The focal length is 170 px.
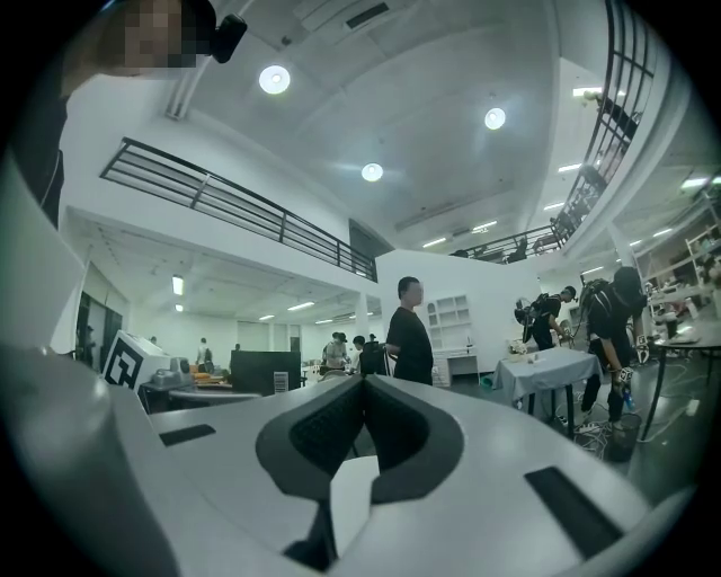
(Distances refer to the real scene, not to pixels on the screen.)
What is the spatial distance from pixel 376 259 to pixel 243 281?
12.846ft

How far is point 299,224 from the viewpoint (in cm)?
380.9

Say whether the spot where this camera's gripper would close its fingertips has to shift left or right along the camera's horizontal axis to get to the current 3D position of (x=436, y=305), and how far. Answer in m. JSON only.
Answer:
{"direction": "right", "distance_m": 1.953}

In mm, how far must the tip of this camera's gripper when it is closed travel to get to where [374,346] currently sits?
3058

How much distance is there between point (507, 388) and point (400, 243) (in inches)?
314.21

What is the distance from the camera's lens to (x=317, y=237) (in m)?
4.020

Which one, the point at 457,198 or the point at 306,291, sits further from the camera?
the point at 457,198

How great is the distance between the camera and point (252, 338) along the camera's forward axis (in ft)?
21.705

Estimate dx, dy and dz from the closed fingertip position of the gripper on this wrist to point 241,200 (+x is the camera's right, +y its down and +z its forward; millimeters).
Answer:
(-2271, -1774, 2516)

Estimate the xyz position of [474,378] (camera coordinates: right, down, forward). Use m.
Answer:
(2.837, 2.196, 3.535)

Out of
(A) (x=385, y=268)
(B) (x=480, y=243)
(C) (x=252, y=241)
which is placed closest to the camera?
(C) (x=252, y=241)

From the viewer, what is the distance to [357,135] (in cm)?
377.8

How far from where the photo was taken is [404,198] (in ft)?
20.387

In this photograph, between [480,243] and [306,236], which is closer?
[306,236]

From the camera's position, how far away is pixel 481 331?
356.0 cm

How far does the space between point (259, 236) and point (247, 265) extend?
0.580 metres

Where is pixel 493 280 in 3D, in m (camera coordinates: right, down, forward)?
(3.370, -0.267, 3.700)

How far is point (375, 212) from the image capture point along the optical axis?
22.076 feet

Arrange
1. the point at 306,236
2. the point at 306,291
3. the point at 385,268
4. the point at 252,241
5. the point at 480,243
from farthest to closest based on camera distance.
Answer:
the point at 480,243 > the point at 385,268 > the point at 306,291 > the point at 306,236 > the point at 252,241

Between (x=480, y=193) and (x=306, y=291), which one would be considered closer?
(x=306, y=291)

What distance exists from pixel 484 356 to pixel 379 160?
6284 millimetres

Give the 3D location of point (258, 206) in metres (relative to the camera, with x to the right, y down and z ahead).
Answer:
(-2.078, -1.691, 2.932)

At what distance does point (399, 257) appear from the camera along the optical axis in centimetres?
508.3

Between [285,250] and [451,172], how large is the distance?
20.417ft

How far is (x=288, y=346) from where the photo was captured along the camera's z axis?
775.3cm

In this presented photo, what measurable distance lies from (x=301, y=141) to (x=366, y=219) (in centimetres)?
353.8

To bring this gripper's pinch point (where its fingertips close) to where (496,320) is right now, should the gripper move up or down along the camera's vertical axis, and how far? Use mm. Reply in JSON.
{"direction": "down", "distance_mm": 676}
